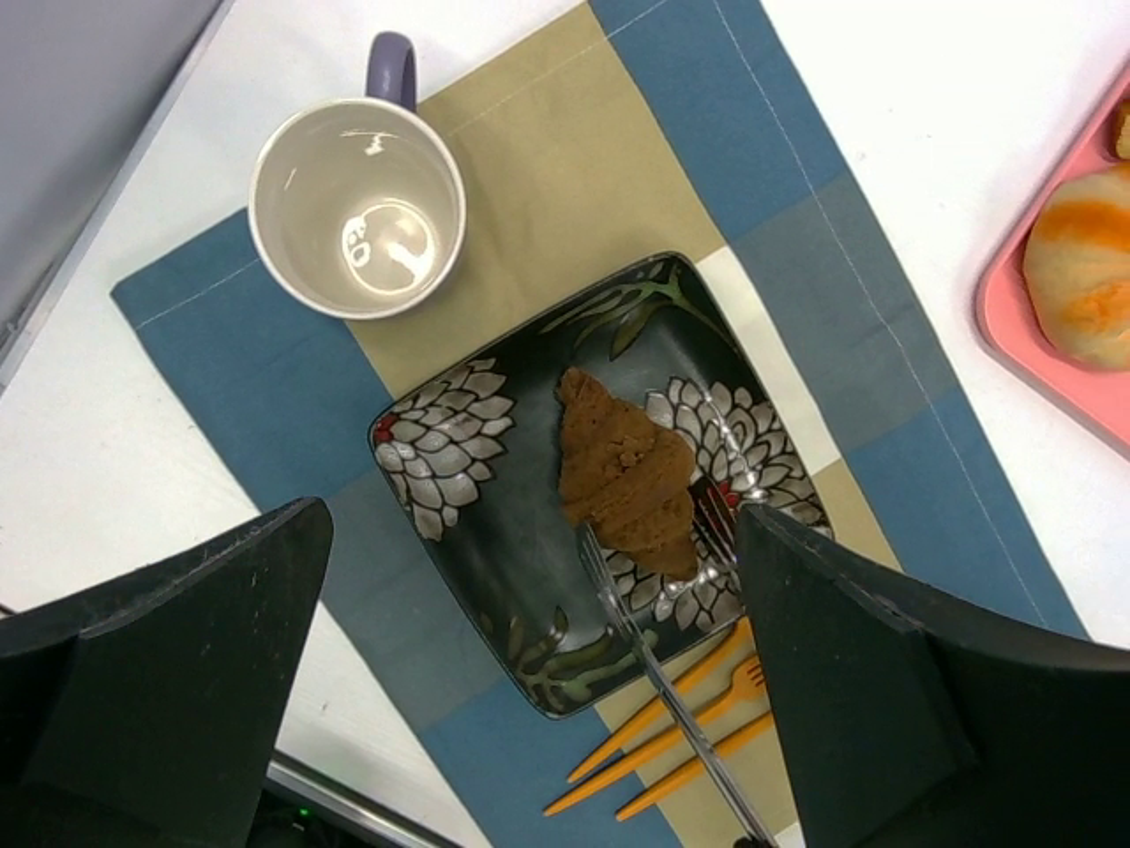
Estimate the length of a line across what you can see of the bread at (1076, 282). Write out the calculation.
Real size ≈ 9.4 cm
Edges: (1076, 179), (1076, 359)
Apparent size = 359 - 179 = 180 px
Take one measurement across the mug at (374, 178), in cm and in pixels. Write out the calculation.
Real size ≈ 8.0 cm
Edges: (251, 225), (450, 150)
Apparent size = √((450 - 251)² + (225 - 150)²) = 213 px
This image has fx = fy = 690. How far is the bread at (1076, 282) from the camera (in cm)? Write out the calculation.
Depth = focal length × real size / apparent size = 690 × 9.4 / 180 = 36.0 cm
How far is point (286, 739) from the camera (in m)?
0.39
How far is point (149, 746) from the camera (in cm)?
8.5
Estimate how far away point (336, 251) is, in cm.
33.9
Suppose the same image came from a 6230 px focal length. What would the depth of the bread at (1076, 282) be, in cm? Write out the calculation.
Depth = focal length × real size / apparent size = 6230 × 9.4 / 180 = 325.3 cm
